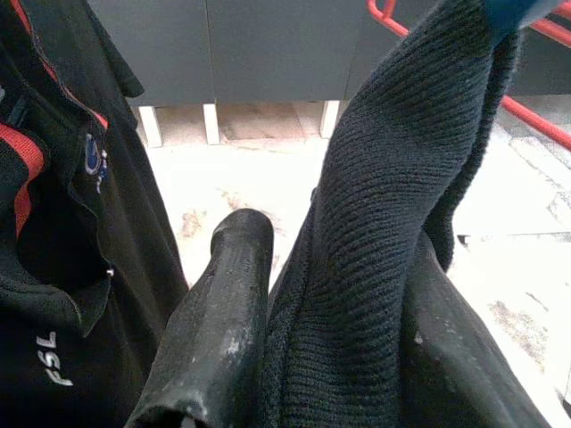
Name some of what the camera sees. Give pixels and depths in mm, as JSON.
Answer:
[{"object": "knit fabric", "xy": [383, 233], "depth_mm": 61}]

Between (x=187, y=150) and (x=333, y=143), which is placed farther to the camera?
(x=187, y=150)

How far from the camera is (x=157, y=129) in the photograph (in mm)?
1085

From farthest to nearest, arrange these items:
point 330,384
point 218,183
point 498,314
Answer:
point 218,183 > point 498,314 > point 330,384

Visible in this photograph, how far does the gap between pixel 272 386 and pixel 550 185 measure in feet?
4.475

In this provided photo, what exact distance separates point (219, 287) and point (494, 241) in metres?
1.065

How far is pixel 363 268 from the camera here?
60mm

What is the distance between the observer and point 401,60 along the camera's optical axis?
66 millimetres

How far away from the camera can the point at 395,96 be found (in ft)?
0.218

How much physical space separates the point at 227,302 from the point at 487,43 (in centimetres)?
6.3

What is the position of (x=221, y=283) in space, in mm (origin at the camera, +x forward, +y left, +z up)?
(65, 11, -12)

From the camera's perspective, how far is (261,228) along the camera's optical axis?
8.5 cm

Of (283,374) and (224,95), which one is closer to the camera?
(283,374)

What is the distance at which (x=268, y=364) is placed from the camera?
64mm

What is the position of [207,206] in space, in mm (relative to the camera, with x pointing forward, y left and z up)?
(985, 213, 27)

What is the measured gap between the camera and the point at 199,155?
44.14 inches

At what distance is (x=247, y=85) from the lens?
917 mm

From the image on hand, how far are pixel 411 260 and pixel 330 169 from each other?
0.93 inches
